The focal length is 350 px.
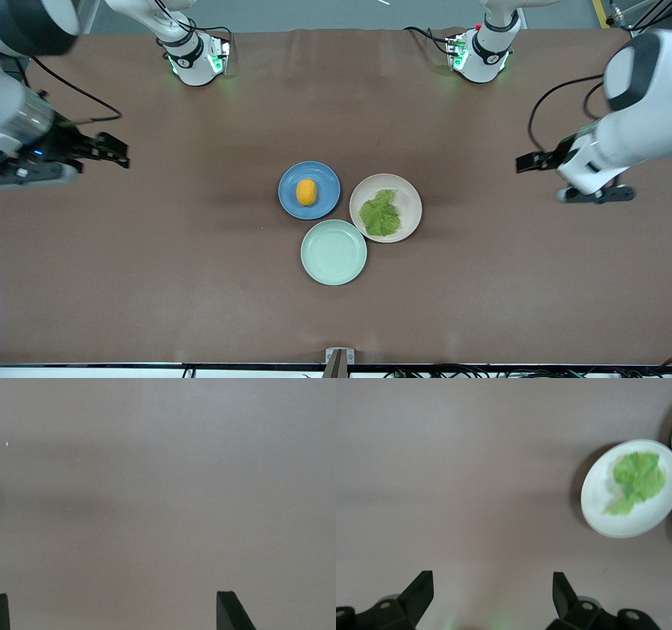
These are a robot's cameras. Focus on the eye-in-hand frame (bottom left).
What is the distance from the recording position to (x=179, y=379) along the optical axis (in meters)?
0.534

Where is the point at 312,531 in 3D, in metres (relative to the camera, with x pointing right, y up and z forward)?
(0.238, -0.044, 0.613)

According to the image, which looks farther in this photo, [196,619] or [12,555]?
[196,619]

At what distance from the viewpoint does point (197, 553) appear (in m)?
0.610

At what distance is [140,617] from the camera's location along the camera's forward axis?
634 mm

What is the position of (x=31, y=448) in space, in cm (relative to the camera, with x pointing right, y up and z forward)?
(-22.0, 8.9, 54.6)

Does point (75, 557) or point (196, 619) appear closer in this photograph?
point (75, 557)

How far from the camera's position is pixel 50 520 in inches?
22.81

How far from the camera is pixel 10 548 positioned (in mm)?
587

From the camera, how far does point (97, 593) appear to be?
0.618m

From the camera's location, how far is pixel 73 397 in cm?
53.0

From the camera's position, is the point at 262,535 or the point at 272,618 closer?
the point at 262,535

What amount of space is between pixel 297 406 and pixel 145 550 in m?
0.336

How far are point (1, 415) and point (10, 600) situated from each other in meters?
0.319

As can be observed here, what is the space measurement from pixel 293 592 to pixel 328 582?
6.2 cm

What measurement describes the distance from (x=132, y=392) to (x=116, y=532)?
23.1 centimetres

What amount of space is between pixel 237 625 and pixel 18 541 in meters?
0.536

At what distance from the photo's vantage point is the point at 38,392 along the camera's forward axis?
20.61 inches

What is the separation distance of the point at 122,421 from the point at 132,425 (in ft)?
0.054

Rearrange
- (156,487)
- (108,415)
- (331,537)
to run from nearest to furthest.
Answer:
(108,415)
(156,487)
(331,537)

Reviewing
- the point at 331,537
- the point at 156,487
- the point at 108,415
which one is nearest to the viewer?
the point at 108,415

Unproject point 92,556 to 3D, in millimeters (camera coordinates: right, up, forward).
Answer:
(-129, -89, 600)

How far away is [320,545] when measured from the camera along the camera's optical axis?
0.620 m
